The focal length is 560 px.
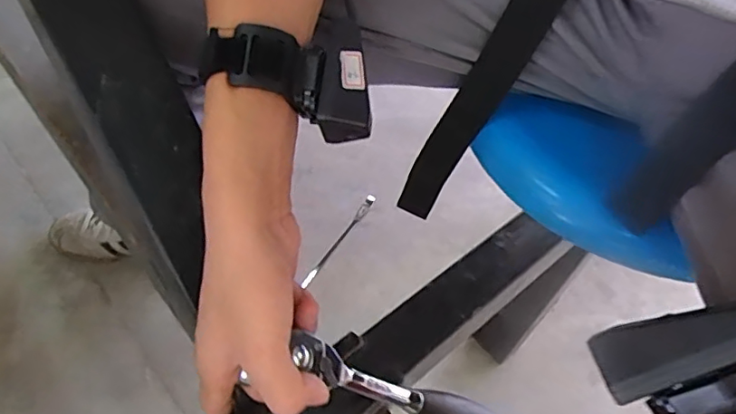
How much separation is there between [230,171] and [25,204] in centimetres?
73.8

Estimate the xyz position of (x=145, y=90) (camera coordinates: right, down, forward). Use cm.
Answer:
(-14.2, -7.4, 34.1)

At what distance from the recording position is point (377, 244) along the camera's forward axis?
889 mm

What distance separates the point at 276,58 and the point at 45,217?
2.358 ft

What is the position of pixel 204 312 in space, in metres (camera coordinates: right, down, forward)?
(-0.091, 0.058, 0.302)

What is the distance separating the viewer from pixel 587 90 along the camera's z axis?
16.06 inches

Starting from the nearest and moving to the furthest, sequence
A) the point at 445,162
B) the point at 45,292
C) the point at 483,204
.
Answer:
1. the point at 445,162
2. the point at 45,292
3. the point at 483,204

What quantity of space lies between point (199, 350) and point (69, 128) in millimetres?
253

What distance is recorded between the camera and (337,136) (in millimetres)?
330

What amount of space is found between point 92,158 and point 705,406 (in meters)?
0.417

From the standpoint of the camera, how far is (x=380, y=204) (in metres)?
0.928

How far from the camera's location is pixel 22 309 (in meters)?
0.738

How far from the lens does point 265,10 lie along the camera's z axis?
12.23 inches

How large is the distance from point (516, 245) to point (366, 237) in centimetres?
45.1

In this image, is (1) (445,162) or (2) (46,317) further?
(2) (46,317)

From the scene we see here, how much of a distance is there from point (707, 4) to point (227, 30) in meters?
0.269

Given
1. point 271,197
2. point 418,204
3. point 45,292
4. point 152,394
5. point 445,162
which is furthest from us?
point 45,292

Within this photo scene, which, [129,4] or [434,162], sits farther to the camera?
[434,162]

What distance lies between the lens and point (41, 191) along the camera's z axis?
2.863 ft

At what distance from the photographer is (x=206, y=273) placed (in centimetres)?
30.1

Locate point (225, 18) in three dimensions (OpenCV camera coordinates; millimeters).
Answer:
(-79, -104, 300)

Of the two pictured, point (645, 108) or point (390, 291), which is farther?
point (390, 291)

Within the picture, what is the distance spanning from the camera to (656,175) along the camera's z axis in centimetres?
35.4
